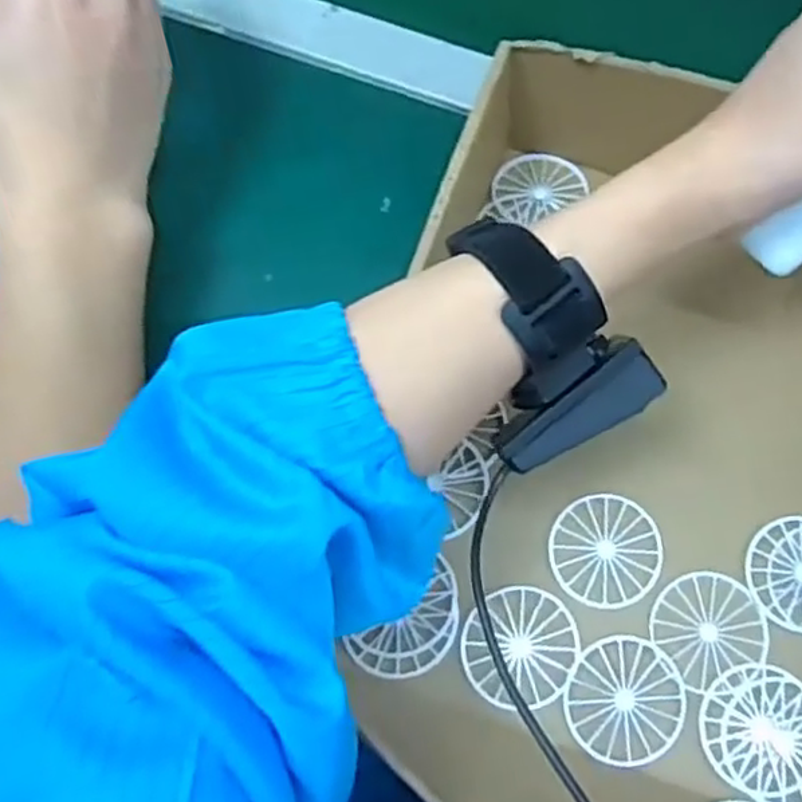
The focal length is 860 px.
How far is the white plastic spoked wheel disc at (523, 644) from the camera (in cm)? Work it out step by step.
Endpoints: (512, 586), (512, 710)
Real span: about 5.3 cm
Span in pixels = 710 - 586 = 124 px
Depth = focal length * real span / span in pixels = 860 * 5.3 / 124 = 36.8 cm
